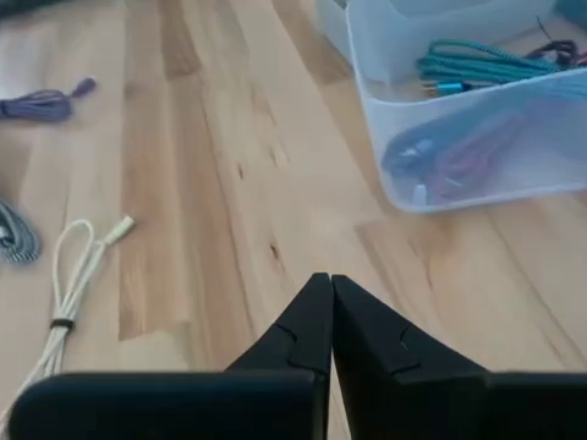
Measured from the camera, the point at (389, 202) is 25.8 cm away.
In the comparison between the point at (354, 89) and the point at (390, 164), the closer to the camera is the point at (390, 164).
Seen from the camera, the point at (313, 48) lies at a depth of 38.3 cm.
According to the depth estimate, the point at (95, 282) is 25.9 cm from the camera.
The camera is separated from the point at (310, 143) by 30.4 cm.
